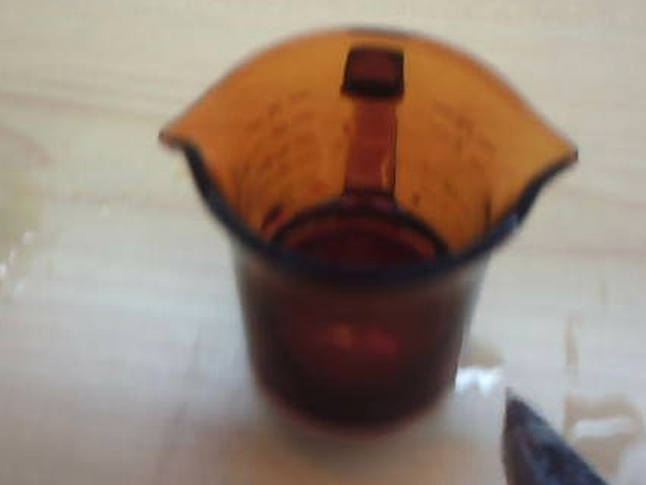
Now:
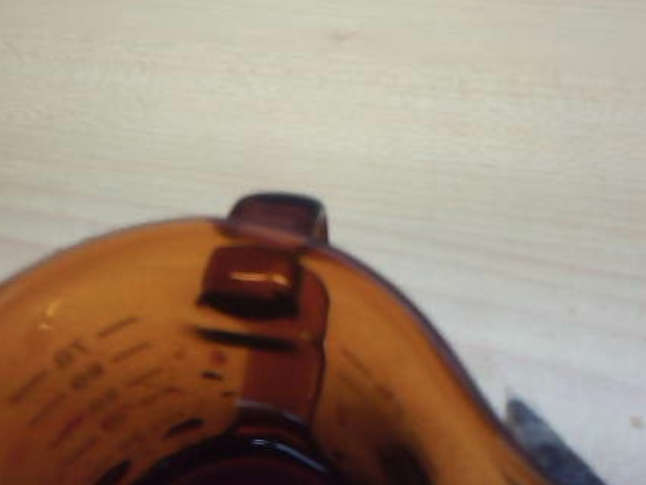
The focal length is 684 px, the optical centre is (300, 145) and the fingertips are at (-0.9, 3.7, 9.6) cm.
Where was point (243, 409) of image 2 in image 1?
[349, 181]
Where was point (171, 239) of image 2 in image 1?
[328, 40]
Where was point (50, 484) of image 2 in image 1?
[254, 199]
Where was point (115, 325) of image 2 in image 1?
[298, 94]
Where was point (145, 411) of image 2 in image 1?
[299, 168]
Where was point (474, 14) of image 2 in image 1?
out of view
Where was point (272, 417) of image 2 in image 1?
[367, 189]
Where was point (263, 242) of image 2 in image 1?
[382, 43]
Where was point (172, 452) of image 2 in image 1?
[306, 205]
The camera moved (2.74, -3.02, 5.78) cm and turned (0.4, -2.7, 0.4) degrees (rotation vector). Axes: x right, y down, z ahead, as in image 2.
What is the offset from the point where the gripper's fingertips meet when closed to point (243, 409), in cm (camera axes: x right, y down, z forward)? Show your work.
Same point in image 1: (349, 181)
Lens distortion: small
With the camera's turn undone = (349, 181) rotated by (-0.4, 2.7, -0.4) degrees = (382, 186)
Disparity in y = 186 - 409 = -223 px
Pixels from centre = 186 - 145 = 41 px
Depth = (focal length × move down - pixels from centre × move ahead) / disparity = (684 × (-3.02) - 41 × 5.78) / (-223) = (-2065.68 - 236.98) / (-223) = -2302.66 / (-223) = 10.3 cm
Right of the camera = (x - centre x) × depth / focal length = (243 - 300) × 10.3 / 684 = -0.9 cm
Down from the camera = (y - centre y) × depth / focal length = (409 - 145) × 10.3 / 684 = 4.0 cm
Offset = (right, down, depth) - fingertips = (-0.9, 4.0, 10.3) - (-0.9, 3.7, 9.6) = (0.0, 0.3, 0.7) cm
Between the fingers? maybe
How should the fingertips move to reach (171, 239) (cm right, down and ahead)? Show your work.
Same point in image 1: (328, 40)
Lens distortion: small
With the camera's turn undone = (328, 40) rotated by (-0.4, 2.7, -0.4) degrees = (360, 44)
Disparity in y = 44 - 239 = -195 px
Pixels from centre = 44 - 145 = -101 px
Depth = (focal length × move down - pixels from centre × move ahead) / disparity = (684 × (-3.02) - (-101) × 5.78) / (-195) = (-2065.68 - (-583.78)) / (-195) = -1481.9 / (-195) = 7.6 cm
Right of the camera = (x - centre x) × depth / focal length = (171 - 300) × 7.6 / 684 = -1.4 cm
Down from the camera = (y - centre y) × depth / focal length = (239 - 145) × 7.6 / 684 = 1.0 cm
Offset = (right, down, depth) - fingertips = (-1.4, 1.0, 7.6) - (-0.9, 3.7, 9.6) = (-0.5, -2.7, -2.0) cm
Between the fingers? no
